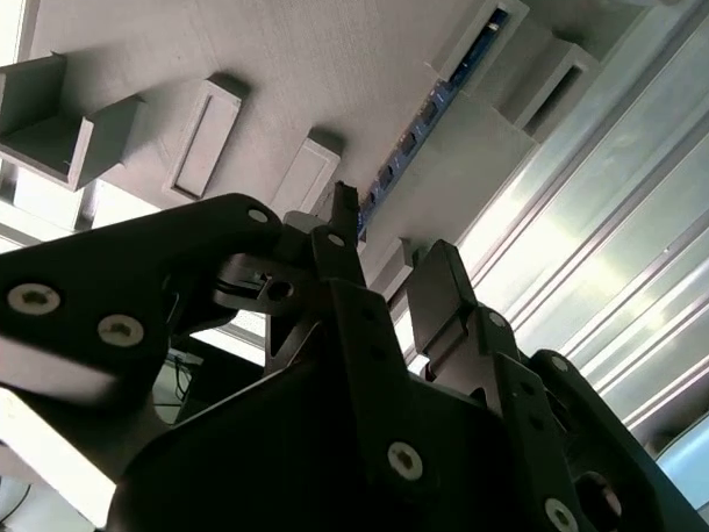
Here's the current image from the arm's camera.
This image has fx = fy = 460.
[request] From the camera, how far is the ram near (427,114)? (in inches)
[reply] 7.5 inches.
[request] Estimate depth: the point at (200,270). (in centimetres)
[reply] 9.1 centimetres.
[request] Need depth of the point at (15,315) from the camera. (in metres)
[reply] 0.061 metres.
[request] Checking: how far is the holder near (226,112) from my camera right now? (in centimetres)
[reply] 19.4 centimetres.
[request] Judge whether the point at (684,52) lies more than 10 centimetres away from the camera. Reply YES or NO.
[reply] YES.
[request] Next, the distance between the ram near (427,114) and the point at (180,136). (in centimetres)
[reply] 11.2 centimetres.
